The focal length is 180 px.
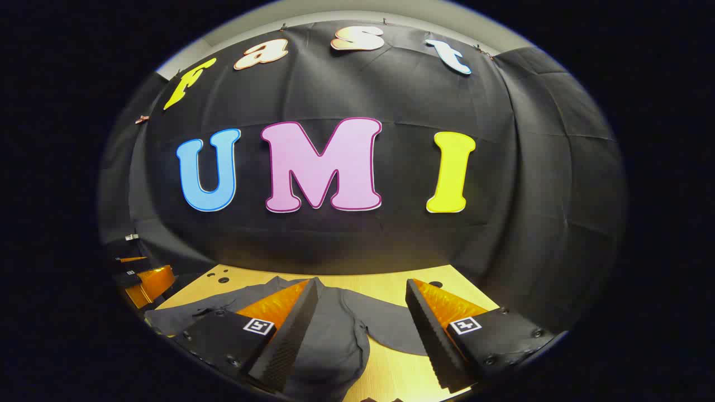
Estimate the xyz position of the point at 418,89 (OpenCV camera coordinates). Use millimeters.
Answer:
(208, -462, 476)

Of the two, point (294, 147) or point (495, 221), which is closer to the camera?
point (294, 147)

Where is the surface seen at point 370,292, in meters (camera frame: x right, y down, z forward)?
(0.038, 0.338, 0.548)

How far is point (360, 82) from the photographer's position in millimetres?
454

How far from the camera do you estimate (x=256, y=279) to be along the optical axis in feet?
1.969

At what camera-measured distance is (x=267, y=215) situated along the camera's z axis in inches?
21.00

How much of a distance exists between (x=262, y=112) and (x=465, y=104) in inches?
28.95

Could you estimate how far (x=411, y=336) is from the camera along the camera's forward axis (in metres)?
0.317

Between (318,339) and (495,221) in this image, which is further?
(495,221)

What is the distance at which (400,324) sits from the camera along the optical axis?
0.376 metres

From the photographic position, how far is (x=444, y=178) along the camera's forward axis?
0.558m

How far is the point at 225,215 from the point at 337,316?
1.756 feet

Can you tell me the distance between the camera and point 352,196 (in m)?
0.530

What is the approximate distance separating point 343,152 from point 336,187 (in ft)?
0.385

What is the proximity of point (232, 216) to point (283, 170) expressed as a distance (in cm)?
28.1

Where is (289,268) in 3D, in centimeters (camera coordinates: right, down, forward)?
(-28.4, 29.1, 64.9)

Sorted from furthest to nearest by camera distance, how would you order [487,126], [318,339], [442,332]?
1. [487,126]
2. [318,339]
3. [442,332]

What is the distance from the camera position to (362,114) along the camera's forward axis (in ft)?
1.580

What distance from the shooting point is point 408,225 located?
0.595m

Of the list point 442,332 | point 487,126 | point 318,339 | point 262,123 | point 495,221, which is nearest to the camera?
point 442,332

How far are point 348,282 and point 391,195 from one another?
0.396m

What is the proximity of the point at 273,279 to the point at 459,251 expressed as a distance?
2.526 ft
